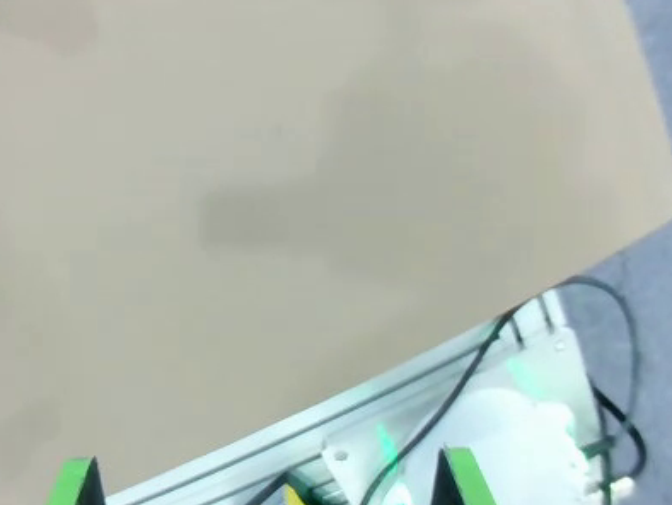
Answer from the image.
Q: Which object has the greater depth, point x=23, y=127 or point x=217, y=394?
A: point x=217, y=394
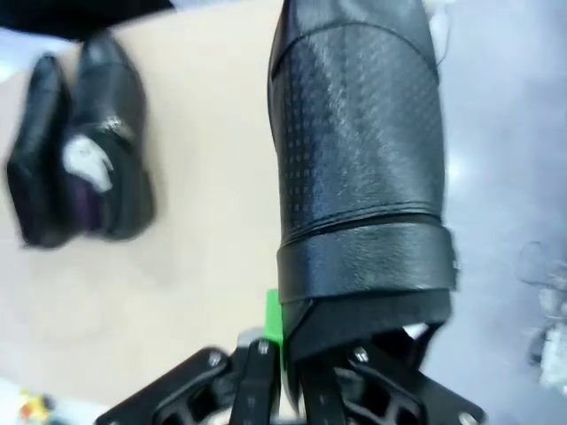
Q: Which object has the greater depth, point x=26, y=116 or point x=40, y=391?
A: point x=40, y=391
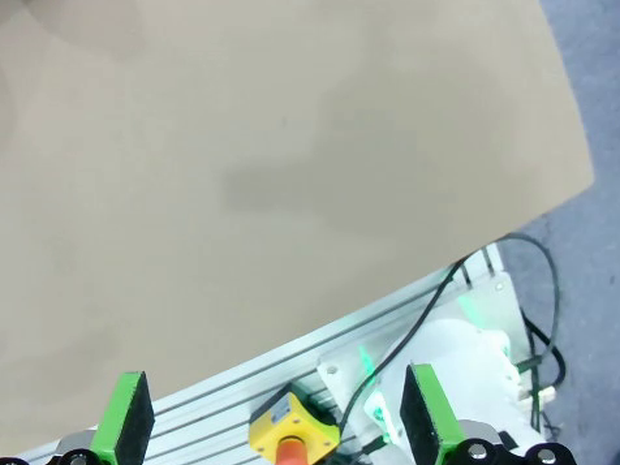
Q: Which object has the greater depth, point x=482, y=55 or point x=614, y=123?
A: point x=614, y=123
